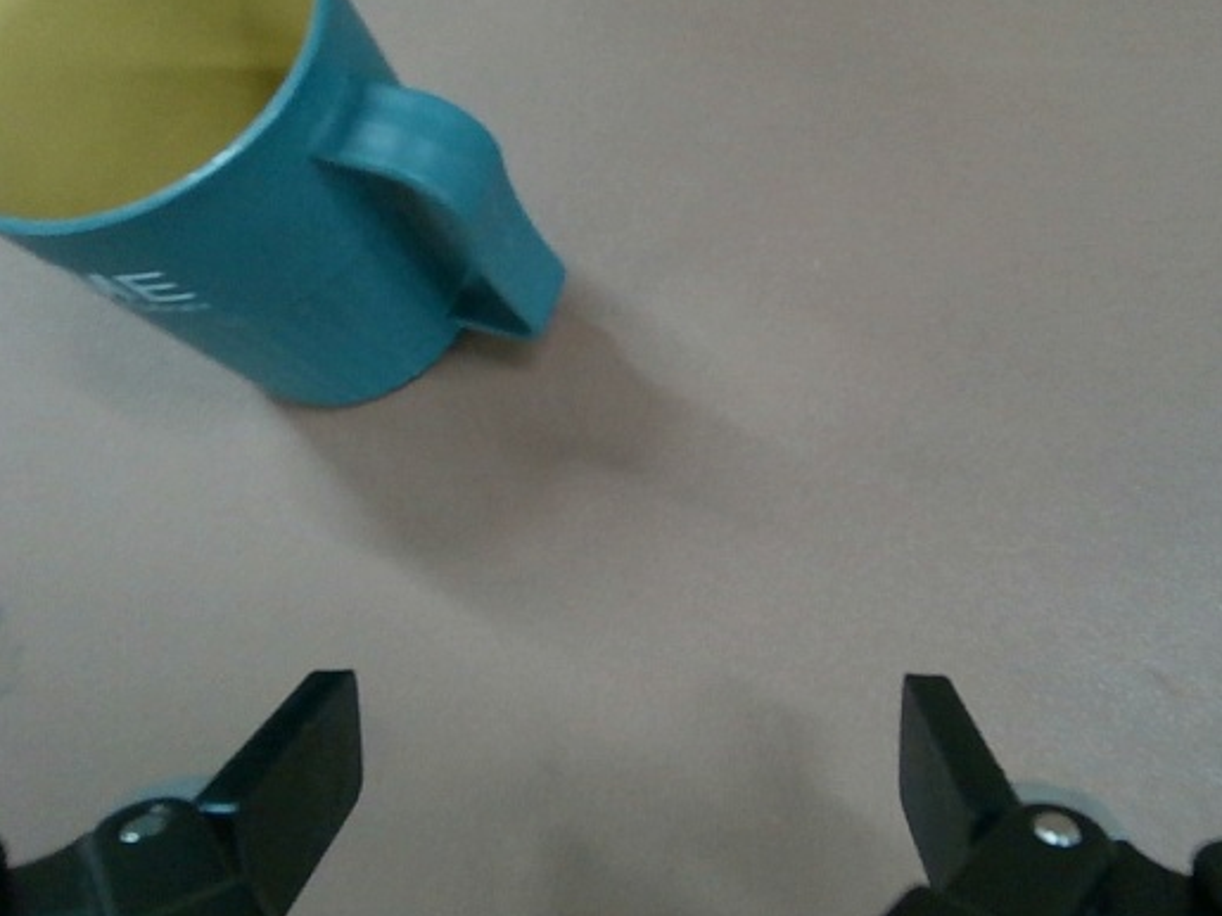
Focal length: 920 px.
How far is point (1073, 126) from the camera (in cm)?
24.1
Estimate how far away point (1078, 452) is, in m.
0.210
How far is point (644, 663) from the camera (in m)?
0.206
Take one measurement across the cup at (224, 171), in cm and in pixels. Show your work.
Real size ~ 6.8 cm
Edges: (93, 284), (375, 43)
Apparent size = sqrt((375 - 93)**2 + (284 - 43)**2) = 371 px
